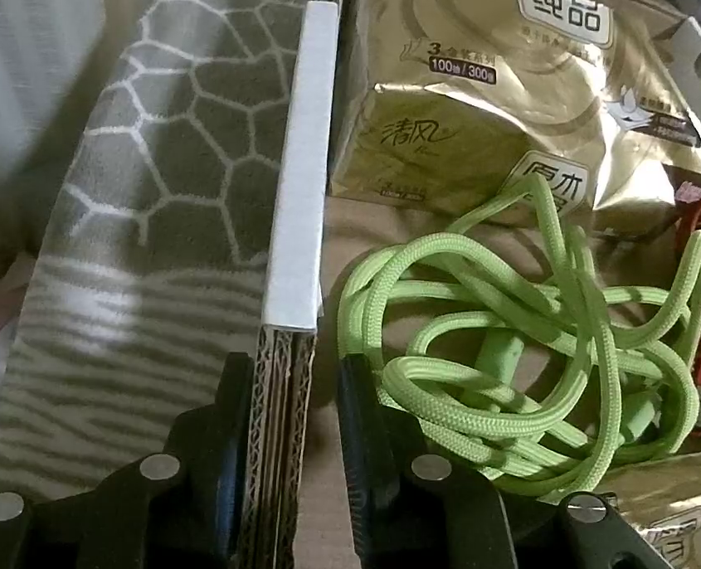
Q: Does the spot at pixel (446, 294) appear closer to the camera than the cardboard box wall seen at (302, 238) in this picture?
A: No.
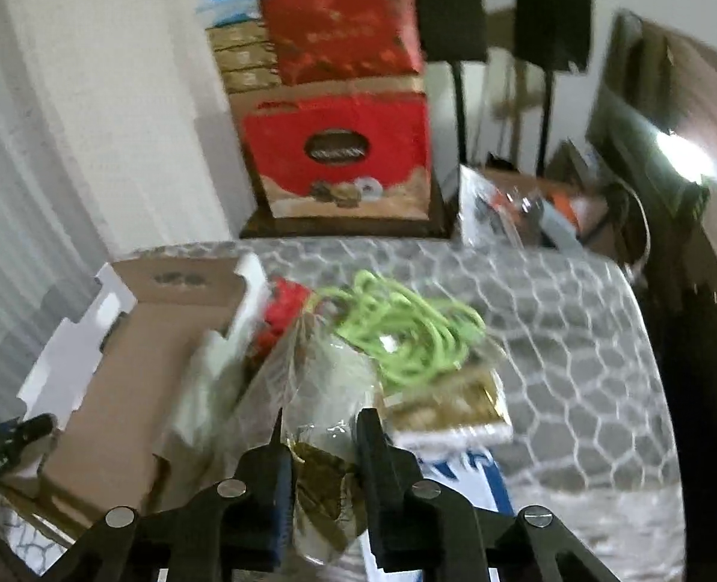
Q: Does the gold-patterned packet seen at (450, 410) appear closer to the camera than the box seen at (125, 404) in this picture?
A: Yes.
